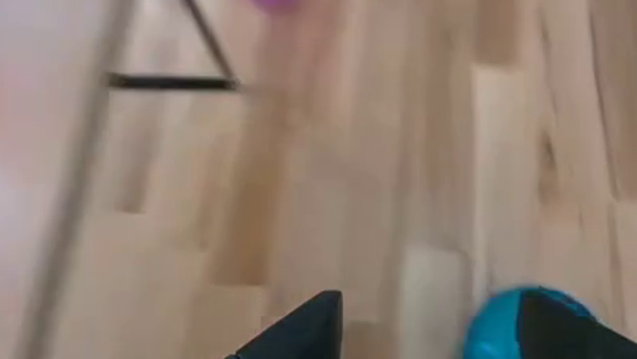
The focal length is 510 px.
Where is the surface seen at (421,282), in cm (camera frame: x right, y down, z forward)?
(6.6, 6.5, 31.7)

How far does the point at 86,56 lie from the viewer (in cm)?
23.3

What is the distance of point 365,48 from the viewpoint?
1.301 ft

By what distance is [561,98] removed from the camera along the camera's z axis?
1.172 ft

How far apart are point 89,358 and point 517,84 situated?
34.1 centimetres

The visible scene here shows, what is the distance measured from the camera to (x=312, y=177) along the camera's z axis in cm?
35.8

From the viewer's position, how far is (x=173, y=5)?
43.7cm

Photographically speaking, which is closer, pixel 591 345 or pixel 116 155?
pixel 591 345

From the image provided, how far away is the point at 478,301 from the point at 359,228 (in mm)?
90

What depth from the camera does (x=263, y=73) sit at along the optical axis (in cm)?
39.9

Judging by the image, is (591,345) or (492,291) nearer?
(591,345)

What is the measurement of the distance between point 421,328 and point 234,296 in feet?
0.394

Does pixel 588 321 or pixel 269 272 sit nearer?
pixel 588 321

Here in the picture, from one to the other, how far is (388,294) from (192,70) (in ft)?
0.738

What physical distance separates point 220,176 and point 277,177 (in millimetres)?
40

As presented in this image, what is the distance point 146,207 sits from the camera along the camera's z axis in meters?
0.366

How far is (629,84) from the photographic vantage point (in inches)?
13.96

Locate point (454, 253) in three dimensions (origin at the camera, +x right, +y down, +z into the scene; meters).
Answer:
(0.088, 0.048, 0.322)

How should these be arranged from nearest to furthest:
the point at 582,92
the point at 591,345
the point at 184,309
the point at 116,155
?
1. the point at 591,345
2. the point at 184,309
3. the point at 582,92
4. the point at 116,155

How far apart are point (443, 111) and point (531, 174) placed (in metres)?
0.077

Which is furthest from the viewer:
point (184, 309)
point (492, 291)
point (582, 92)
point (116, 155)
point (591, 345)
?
point (116, 155)

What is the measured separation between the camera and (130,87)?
1.341 ft

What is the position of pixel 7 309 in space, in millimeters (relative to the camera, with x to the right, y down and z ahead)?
(-108, 46, 192)
